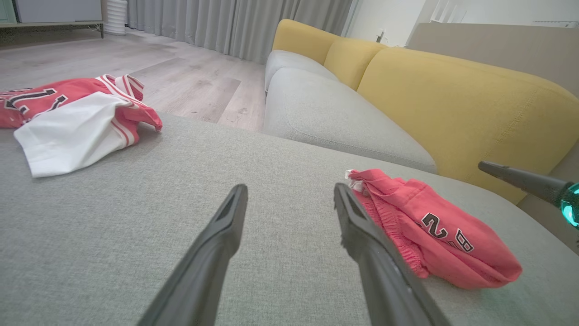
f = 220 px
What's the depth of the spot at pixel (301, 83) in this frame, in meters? About 1.054 m
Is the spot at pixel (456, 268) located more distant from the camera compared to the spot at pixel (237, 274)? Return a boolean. True
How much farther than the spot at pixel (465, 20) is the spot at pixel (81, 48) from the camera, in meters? About 0.242 m
